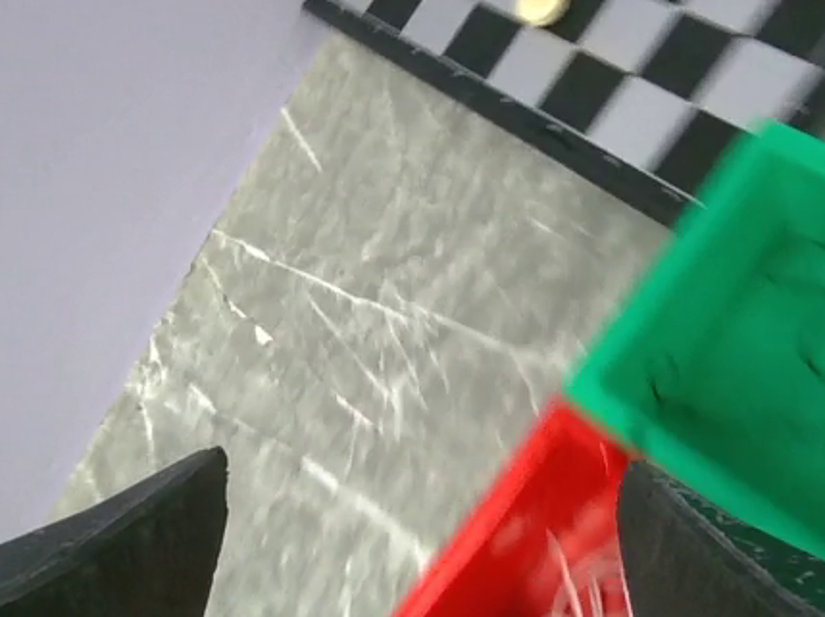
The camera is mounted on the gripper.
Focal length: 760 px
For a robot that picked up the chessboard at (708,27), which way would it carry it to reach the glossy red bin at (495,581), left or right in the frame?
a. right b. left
b
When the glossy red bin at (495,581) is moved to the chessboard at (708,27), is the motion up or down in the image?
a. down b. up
b
